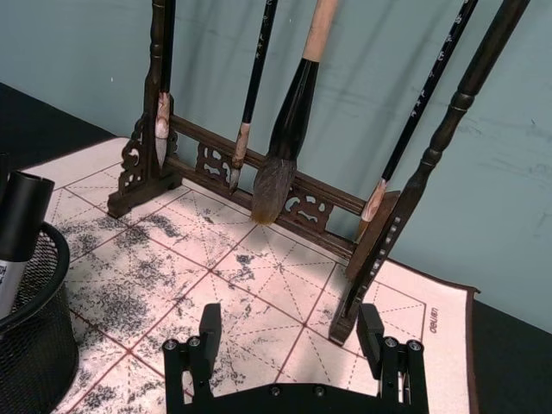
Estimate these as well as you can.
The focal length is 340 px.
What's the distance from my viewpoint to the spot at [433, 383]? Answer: 0.268 m.
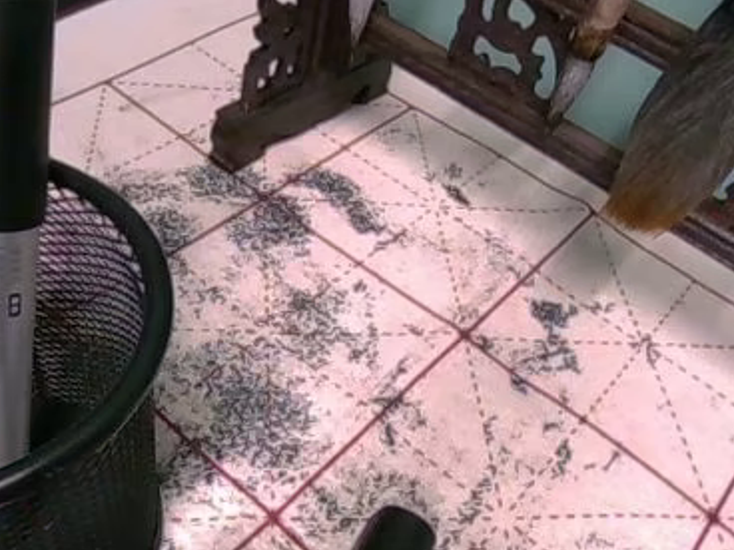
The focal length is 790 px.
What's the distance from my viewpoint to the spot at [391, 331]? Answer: 0.274 m.
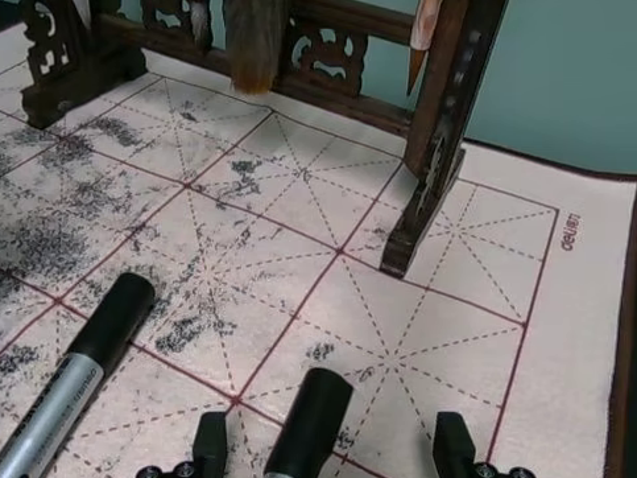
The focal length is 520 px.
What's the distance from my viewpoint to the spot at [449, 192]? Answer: 0.310 m.
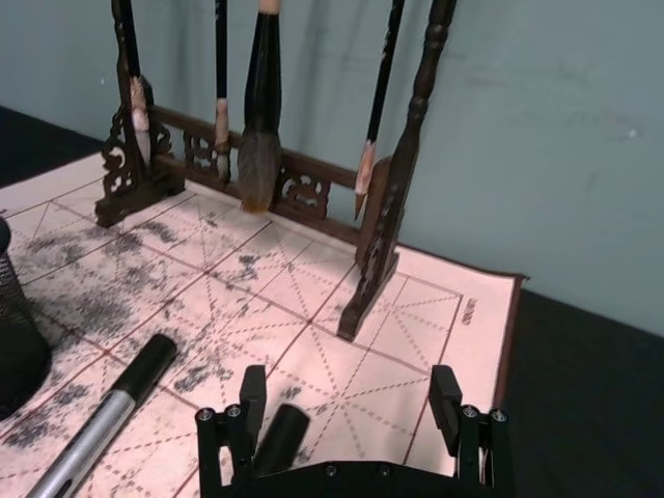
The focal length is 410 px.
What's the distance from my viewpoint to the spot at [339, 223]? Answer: 0.317 m.
